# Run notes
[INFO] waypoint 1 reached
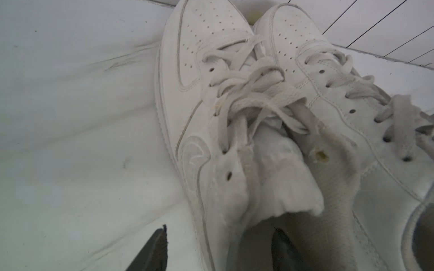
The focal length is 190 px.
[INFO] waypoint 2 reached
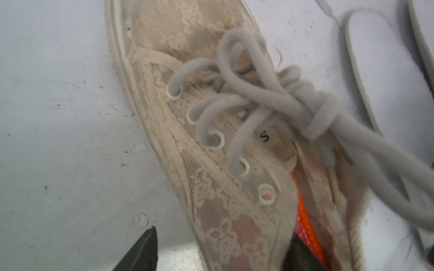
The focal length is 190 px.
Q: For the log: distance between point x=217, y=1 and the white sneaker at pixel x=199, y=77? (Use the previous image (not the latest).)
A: They're about 7.9 cm apart.
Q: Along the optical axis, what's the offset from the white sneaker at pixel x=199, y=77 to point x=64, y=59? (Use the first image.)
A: The gap is 3.4 cm.
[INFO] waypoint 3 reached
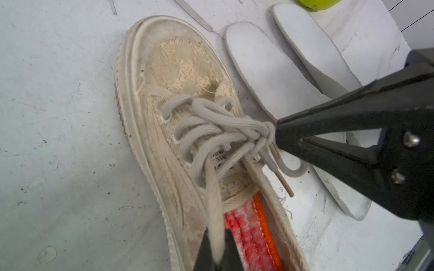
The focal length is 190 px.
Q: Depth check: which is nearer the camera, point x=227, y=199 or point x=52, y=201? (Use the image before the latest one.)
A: That's point x=227, y=199.
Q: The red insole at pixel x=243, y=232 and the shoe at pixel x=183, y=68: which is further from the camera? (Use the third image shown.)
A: The farther one is the shoe.
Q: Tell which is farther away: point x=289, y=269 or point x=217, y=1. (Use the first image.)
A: The farther one is point x=217, y=1.
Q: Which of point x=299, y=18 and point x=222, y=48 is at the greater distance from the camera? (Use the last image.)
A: The farther one is point x=299, y=18.
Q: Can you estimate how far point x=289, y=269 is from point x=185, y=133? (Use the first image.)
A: Approximately 8.7 cm.
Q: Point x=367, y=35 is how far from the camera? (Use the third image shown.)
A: Point x=367, y=35 sits about 36.6 cm away.
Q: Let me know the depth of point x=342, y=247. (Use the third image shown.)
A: Roughly 21.3 cm.
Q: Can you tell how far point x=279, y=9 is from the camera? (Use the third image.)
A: Its depth is about 26.6 cm.
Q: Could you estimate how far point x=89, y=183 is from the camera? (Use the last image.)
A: Roughly 14.2 cm from the viewpoint.
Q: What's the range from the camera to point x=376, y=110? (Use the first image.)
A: Estimated at 12.4 cm.
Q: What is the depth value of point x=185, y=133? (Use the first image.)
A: Around 12.8 cm.
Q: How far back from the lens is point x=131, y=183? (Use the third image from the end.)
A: Roughly 16.1 cm from the viewpoint.
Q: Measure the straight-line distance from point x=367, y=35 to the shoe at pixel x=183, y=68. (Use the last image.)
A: roughly 40.2 cm
